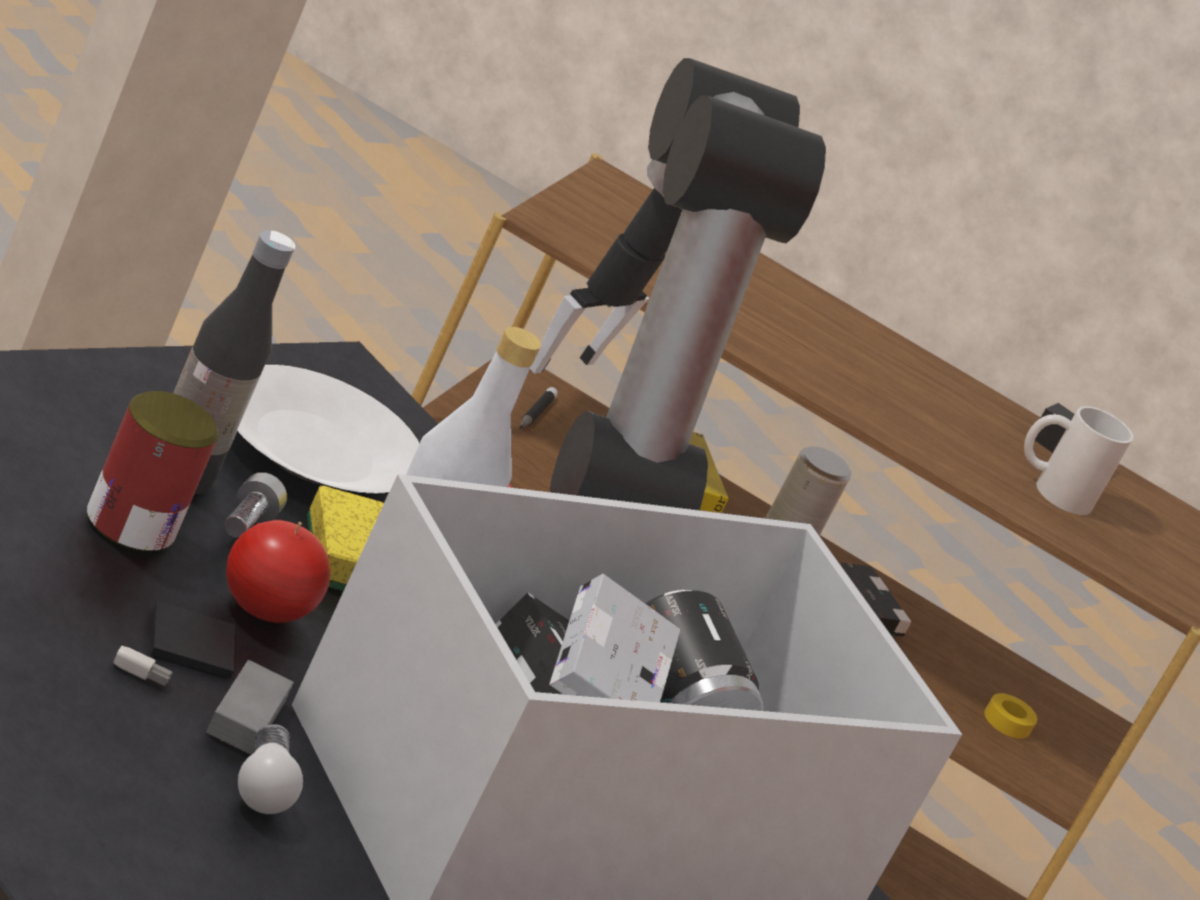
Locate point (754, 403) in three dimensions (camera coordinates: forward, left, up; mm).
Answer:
(5574, -258, 78)

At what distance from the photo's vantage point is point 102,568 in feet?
8.544

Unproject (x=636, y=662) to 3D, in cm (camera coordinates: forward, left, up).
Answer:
(242.7, -2.7, -15.4)

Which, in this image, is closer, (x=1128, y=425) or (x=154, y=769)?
(x=154, y=769)

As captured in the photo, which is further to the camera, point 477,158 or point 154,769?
point 477,158

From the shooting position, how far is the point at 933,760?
2.482 metres

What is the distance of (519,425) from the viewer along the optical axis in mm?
3910

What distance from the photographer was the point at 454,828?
2.334 meters

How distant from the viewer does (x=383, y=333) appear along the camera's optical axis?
5234mm

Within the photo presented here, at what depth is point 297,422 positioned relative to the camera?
291.6cm

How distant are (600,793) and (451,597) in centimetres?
17.4

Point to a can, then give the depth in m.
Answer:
(152, 471), 2.604 m

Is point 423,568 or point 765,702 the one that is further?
point 765,702

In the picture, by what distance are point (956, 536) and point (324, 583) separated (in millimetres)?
2958

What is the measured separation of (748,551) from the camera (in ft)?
8.663

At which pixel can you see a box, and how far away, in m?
(614, 646), 2.420 m

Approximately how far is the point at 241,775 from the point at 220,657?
0.556ft

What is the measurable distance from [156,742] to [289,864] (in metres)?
0.143

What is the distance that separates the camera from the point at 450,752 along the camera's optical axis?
7.710 ft
